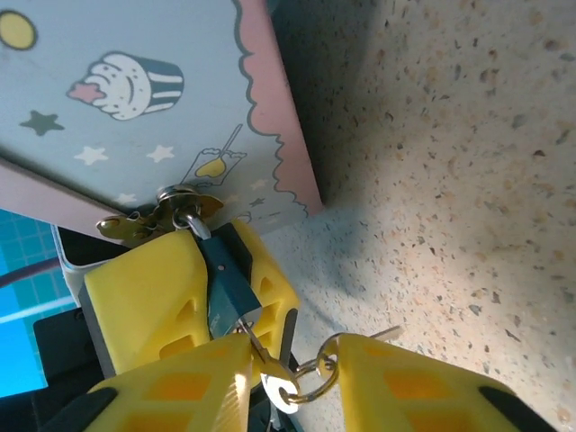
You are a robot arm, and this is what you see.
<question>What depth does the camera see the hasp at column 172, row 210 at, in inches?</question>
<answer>5 in</answer>
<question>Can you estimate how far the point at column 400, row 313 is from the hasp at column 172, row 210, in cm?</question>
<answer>10 cm</answer>
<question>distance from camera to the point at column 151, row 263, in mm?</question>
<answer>96 mm</answer>
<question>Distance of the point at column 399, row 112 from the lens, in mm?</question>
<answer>111 mm</answer>
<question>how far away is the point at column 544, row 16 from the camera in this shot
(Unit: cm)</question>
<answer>7 cm</answer>
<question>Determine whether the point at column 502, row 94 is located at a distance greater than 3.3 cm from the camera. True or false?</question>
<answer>True</answer>
